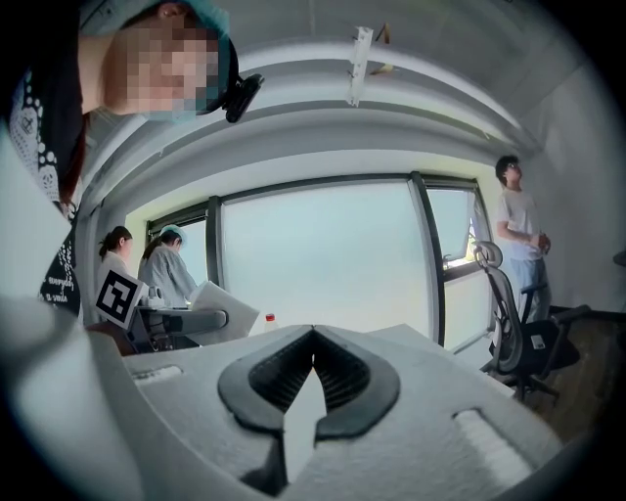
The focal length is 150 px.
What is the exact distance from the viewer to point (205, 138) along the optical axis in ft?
2.278

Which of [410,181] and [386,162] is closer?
[386,162]

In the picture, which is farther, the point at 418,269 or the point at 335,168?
the point at 418,269

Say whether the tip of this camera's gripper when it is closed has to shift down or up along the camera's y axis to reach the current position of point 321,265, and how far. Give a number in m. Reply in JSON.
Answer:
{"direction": "down", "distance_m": 0.052}

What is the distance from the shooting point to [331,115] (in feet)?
2.395

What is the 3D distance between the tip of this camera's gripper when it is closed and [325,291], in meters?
0.949

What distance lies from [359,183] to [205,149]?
118.5 centimetres

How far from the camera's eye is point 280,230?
1.074 metres

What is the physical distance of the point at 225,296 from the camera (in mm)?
193

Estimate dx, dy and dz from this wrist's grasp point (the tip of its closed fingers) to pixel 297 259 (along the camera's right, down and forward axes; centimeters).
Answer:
(-11.1, 1.0, 94.2)

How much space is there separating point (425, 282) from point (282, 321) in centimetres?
117.8

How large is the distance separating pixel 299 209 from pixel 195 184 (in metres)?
0.773

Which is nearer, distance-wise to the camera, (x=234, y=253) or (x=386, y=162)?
(x=386, y=162)

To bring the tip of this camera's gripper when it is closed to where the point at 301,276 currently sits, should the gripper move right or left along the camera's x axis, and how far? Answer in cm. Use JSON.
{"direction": "left", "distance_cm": 8.2}

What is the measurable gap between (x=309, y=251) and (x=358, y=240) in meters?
0.372

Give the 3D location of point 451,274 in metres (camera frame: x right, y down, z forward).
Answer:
(1.141, 0.195, 0.960)

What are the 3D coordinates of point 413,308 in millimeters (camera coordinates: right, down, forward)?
(792, 462, 1010)

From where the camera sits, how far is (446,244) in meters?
1.121

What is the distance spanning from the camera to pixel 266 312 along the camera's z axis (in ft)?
3.300

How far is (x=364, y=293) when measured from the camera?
102.3 cm

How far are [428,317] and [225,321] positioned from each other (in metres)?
1.443

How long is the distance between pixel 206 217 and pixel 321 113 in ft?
3.593

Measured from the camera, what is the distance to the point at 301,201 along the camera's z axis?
1102mm

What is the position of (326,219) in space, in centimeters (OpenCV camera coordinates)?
(8.9, -23.4, 108.4)

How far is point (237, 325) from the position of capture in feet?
0.618
